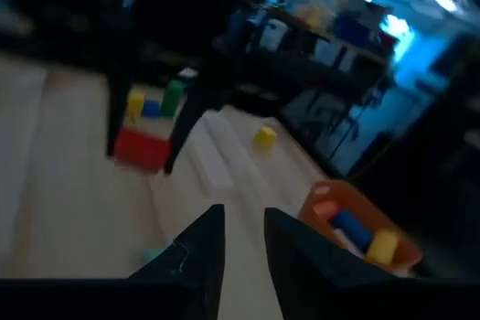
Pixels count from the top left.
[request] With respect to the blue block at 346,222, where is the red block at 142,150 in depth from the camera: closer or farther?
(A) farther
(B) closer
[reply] (B) closer
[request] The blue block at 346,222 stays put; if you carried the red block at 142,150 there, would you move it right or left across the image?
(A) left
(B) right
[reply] (B) right
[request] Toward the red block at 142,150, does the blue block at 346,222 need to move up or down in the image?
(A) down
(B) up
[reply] (B) up
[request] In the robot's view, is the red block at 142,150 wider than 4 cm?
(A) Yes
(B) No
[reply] (B) No
